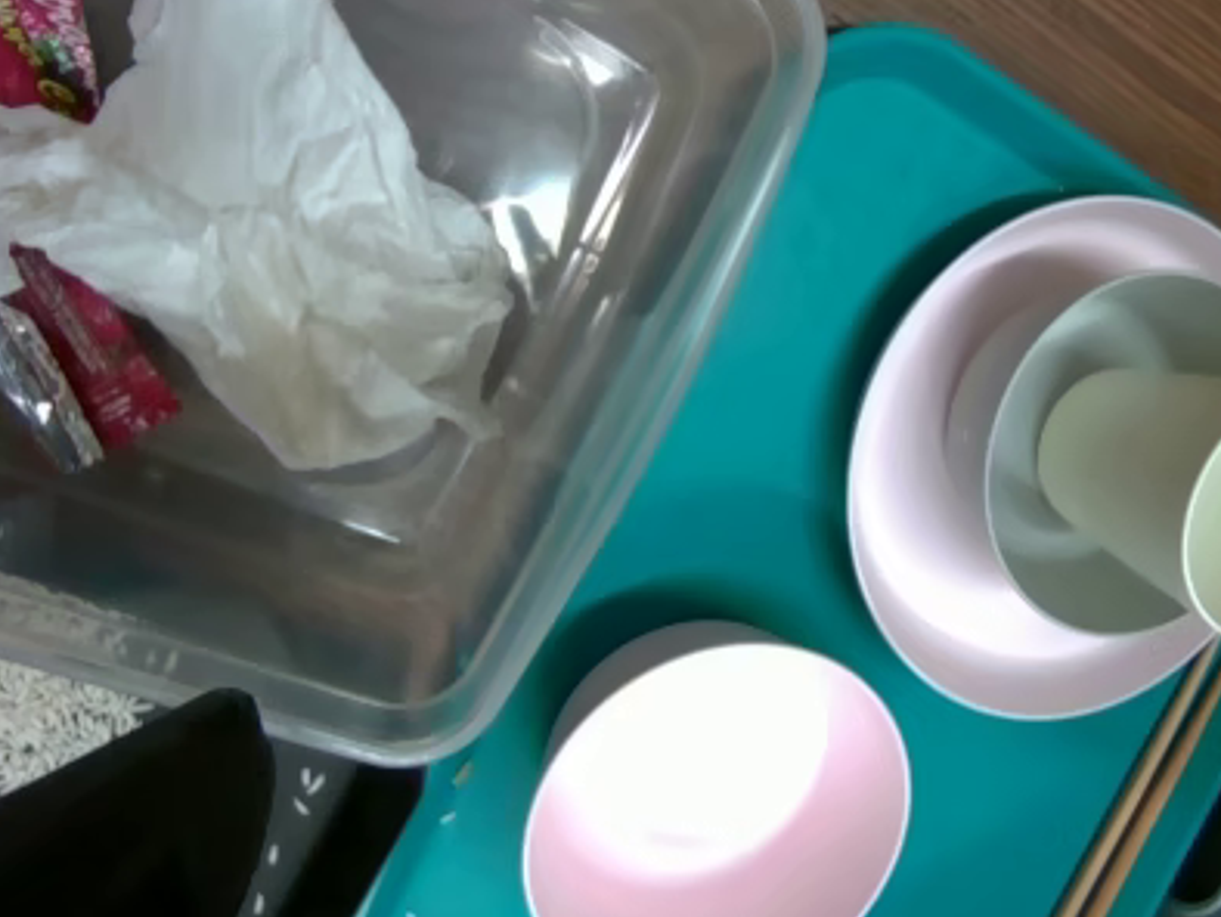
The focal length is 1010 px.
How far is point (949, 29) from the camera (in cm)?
33.0
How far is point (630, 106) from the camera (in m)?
0.298
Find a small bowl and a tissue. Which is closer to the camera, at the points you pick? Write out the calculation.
Small bowl: pixel (723, 803), depth ≈ 33.8 cm
Tissue: pixel (233, 202), depth ≈ 23.9 cm
Comparison: 23.9 < 33.8
Closer: tissue
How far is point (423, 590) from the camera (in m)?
0.299
